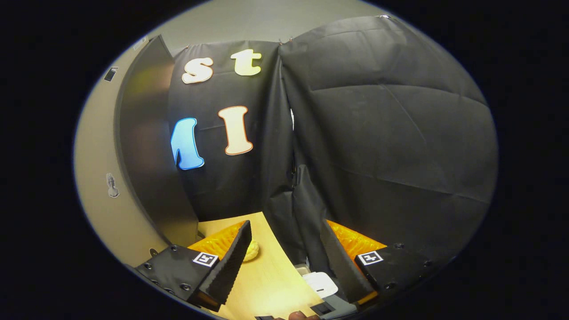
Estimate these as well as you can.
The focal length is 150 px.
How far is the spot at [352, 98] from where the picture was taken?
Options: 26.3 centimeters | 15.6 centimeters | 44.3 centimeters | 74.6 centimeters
44.3 centimeters
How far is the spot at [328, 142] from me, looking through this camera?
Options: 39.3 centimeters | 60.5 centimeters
60.5 centimeters
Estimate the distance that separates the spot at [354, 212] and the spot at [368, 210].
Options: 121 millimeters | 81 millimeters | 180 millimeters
81 millimeters
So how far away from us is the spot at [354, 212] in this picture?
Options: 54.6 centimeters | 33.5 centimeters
54.6 centimeters
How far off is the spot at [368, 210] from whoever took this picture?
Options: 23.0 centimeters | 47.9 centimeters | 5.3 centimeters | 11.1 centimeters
47.9 centimeters
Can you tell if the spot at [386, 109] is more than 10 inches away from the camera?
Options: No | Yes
Yes
